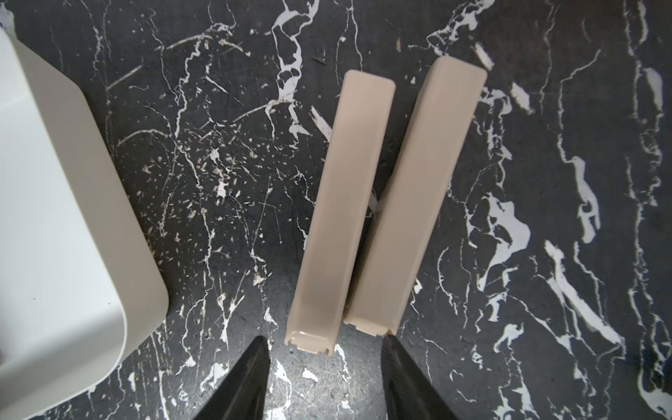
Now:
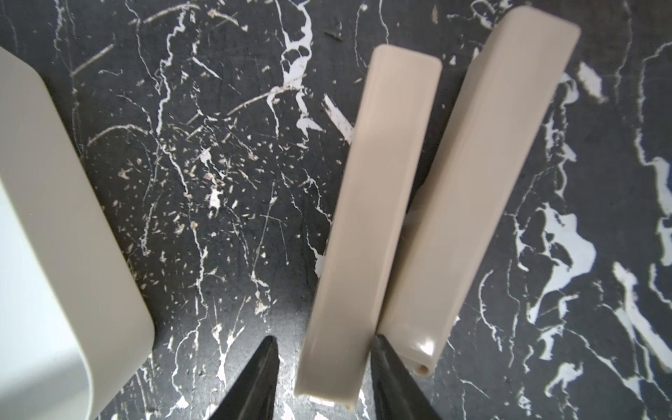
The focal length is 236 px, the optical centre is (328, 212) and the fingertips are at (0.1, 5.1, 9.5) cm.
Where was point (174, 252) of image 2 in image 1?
[187, 233]
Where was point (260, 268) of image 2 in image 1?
[258, 247]
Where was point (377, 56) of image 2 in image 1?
[347, 79]
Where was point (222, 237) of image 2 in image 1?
[226, 221]
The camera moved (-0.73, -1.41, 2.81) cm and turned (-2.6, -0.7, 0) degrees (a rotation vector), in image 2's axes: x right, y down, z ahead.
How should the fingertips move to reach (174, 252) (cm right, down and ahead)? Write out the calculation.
Same point in image 1: (187, 233)
Lens distortion: small
Corrected for the turn = (187, 233) rotated by (2.6, 0.7, 0) degrees = (191, 222)
Shift in y = 222 − 252 = -30 px
Pixels from centre = 222 − 212 = 10 px
Depth = (focal length × move down − pixels from centre × move ahead) ÷ shift = (236 × (-1.41) − 10 × 2.81) ÷ (-30) = (-332.76 − 28.1) ÷ (-30) = -360.86 ÷ (-30) = 12.0 cm
Right of the camera = (x − centre x) × depth ÷ focal length = (174 − 328) × 12.0 ÷ 236 = -7.8 cm
Down from the camera = (y − centre y) × depth ÷ focal length = (252 − 212) × 12.0 ÷ 236 = 2.0 cm
Offset = (right, down, depth) − fingertips = (-7.8, 2.0, 12.0) − (0.1, 5.1, 9.5) = (-7.9, -3.1, 2.5) cm
Between the fingers? no
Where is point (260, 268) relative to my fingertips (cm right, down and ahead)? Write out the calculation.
Same point in image 1: (258, 247)
Lens distortion: small
Corrected for the turn = (258, 247) rotated by (2.6, 0.7, 0) degrees = (262, 236)
Shift in y = 236 − 268 = -32 px
Pixels from centre = 236 − 212 = 24 px
Depth = (focal length × move down − pixels from centre × move ahead) ÷ shift = (236 × (-1.41) − 24 × 2.81) ÷ (-32) = (-332.76 − 67.44) ÷ (-32) = -400.2 ÷ (-32) = 12.5 cm
Right of the camera ≈ -3.6 cm
Down from the camera ≈ 2.8 cm
Offset = (right, down, depth) − fingertips = (-3.6, 2.8, 12.5) − (0.1, 5.1, 9.5) = (-3.7, -2.3, 3.0) cm
Between the fingers? no
